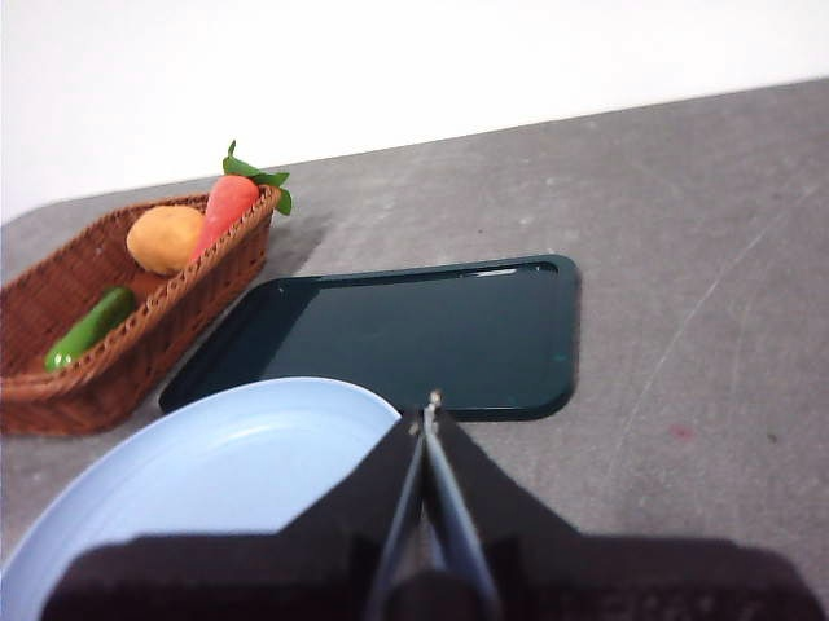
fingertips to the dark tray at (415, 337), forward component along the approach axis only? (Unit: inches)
Around 9.8 inches
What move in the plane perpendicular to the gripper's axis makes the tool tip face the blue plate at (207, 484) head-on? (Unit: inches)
Left: 4.7 inches and down: 5.2 inches
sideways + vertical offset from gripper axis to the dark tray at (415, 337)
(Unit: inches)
Left: 0.3 inches and down: 3.3 inches
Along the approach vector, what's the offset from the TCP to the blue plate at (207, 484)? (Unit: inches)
Around 6.2 inches
